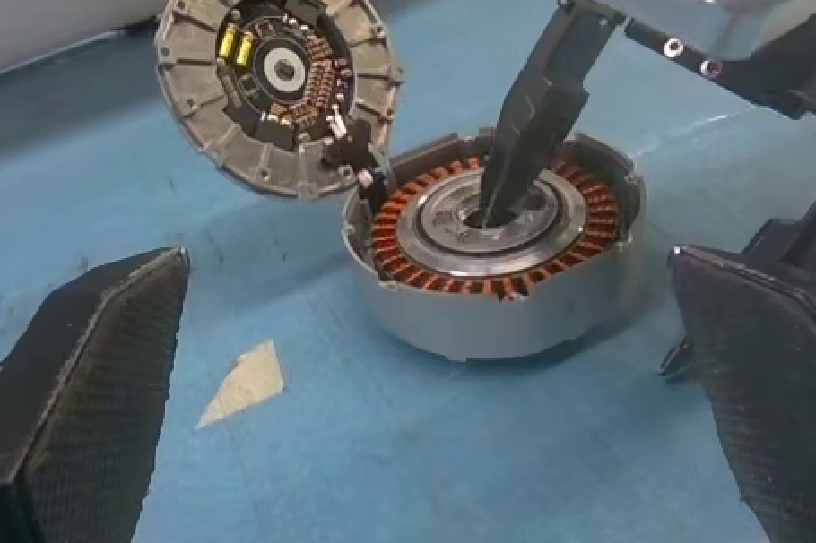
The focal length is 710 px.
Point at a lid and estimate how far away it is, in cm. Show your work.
Position in the image: (271, 42)
Endpoints: (167, 8), (390, 125)
Apparent size = √((390 − 167)² + (125 − 8)²) = 252 px
Physical size ≈ 8.7 cm
Depth = focal length × physical size ÷ apparent size = 710 × 8.7 ÷ 252 = 24.5 cm
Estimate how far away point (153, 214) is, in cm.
33.0
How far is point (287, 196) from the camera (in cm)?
23.6
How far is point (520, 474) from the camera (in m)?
0.174
